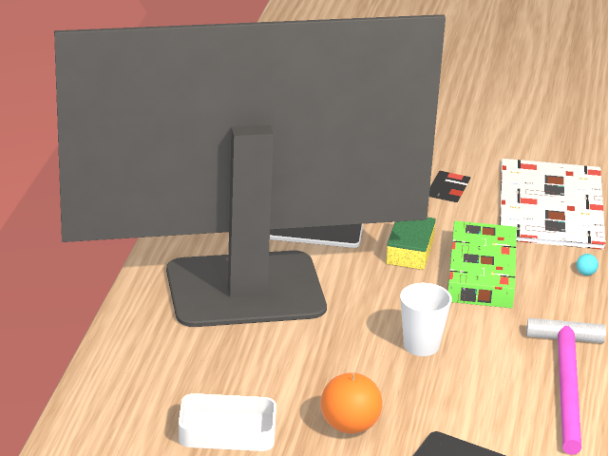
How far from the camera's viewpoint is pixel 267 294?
8.629 feet

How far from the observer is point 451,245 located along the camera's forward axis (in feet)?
9.07

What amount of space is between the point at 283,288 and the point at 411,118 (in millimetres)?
321

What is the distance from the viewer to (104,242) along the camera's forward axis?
4214 mm

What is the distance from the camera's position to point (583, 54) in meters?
3.35

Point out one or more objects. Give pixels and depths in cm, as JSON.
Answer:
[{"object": "ball", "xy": [587, 264], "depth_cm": 270.7}, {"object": "card", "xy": [448, 186], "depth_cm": 293.0}]

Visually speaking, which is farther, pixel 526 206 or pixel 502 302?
pixel 526 206

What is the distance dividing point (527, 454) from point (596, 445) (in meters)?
0.10

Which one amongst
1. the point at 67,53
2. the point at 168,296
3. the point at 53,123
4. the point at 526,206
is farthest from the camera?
the point at 53,123

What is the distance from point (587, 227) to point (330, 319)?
48.2cm

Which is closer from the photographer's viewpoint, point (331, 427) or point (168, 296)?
point (331, 427)

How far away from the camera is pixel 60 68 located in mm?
2405

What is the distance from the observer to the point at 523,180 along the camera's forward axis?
293.8cm

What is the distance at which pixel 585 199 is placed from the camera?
9.501ft

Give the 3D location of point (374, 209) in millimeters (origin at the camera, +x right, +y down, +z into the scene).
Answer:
(103, -27, 2616)

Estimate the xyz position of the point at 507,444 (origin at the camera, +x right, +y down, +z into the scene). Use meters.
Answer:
(0.269, 0.285, 2.381)

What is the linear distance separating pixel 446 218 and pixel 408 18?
484 mm

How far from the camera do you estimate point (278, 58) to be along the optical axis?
2.46 meters
